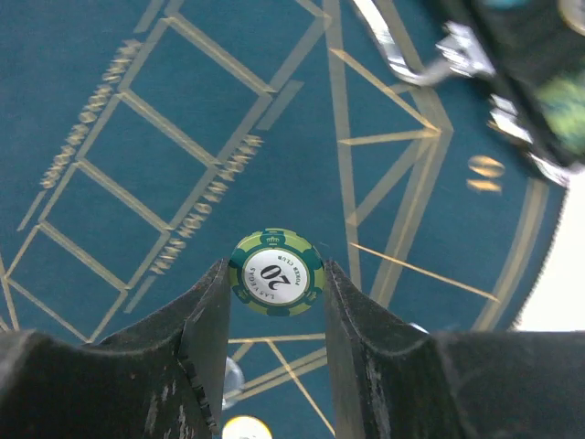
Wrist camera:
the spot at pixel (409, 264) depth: 10.2 inches
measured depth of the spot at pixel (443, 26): 8.9 inches
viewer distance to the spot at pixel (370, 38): 9.2 inches
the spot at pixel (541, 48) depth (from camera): 7.7 inches
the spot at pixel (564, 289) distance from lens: 10.0 inches
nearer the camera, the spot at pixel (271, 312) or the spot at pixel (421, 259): the spot at pixel (271, 312)
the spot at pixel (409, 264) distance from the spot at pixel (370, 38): 6.2 inches
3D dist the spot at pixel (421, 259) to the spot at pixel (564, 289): 4.1 inches
